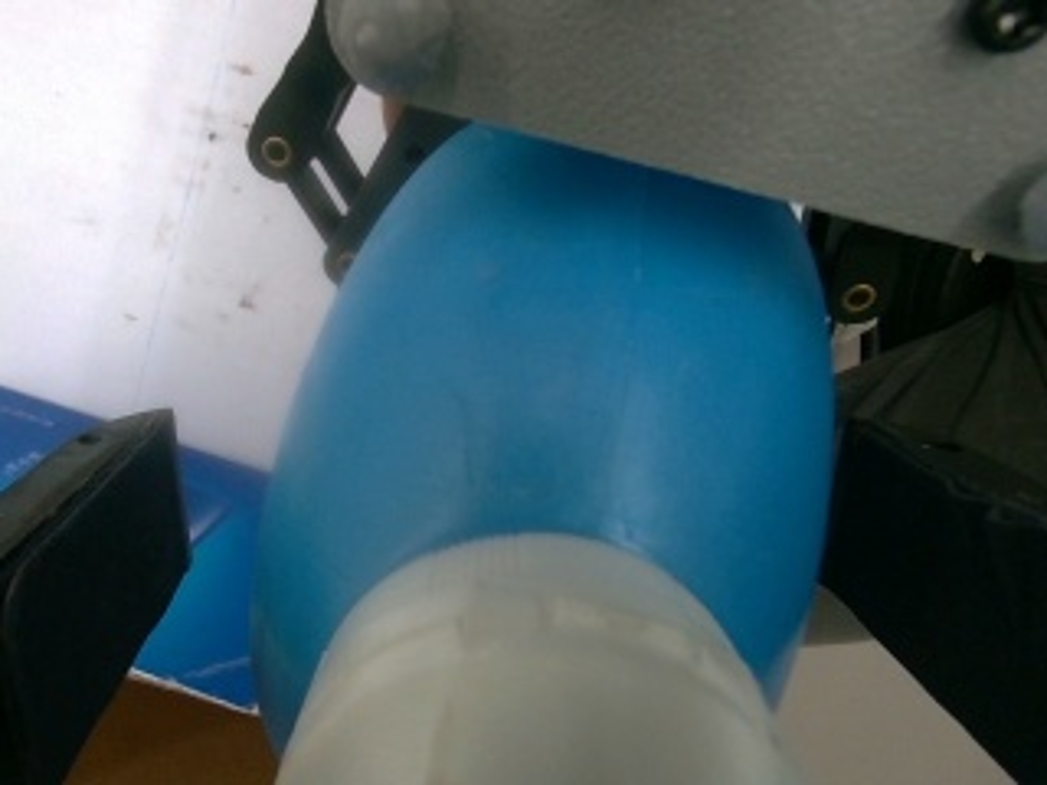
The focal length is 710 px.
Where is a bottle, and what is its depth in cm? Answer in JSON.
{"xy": [541, 547], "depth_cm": 6.1}
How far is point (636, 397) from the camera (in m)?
0.064
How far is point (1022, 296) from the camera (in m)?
0.430
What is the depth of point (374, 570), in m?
0.067
